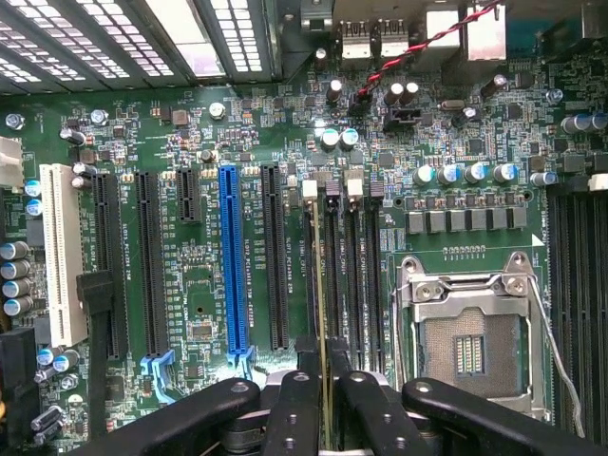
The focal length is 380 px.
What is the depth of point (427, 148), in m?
0.189
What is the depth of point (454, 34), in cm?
16.0
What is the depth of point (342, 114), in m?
0.189
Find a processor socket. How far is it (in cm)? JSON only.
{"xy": [467, 344], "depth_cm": 18.9}
